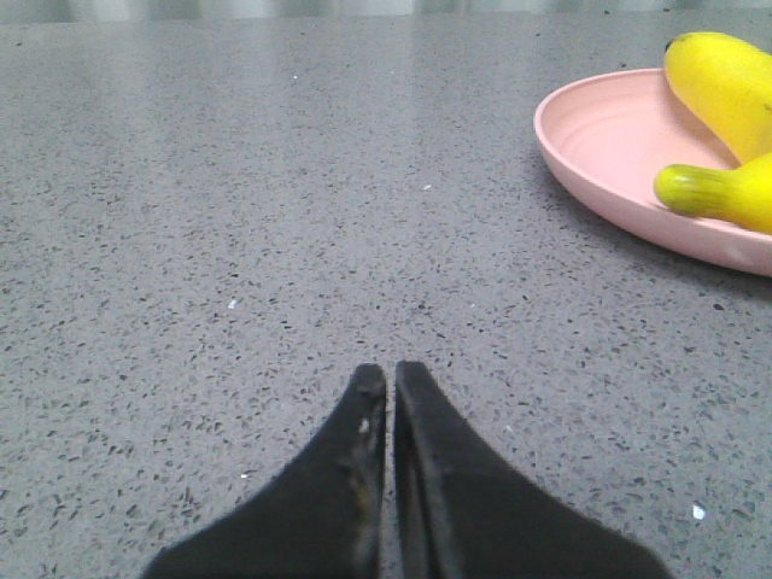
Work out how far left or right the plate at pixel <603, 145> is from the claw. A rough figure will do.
right: 0.12m
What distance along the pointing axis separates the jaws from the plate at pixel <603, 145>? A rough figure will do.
0.23m
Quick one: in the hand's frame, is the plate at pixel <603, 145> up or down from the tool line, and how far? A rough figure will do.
up: 0.02m
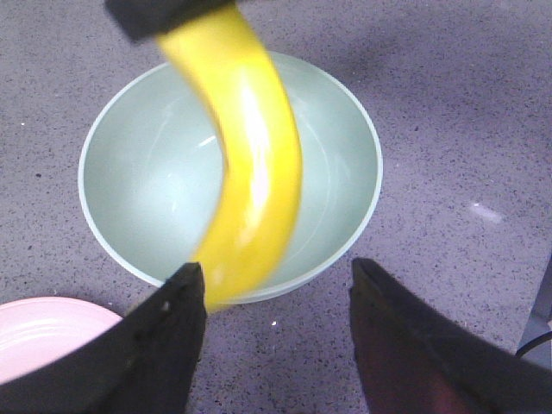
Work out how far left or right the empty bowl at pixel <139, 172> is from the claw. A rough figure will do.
left: 0.10m
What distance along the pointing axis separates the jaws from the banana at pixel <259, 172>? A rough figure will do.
0.06m
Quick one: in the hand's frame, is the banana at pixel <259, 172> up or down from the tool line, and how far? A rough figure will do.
up: 0.02m
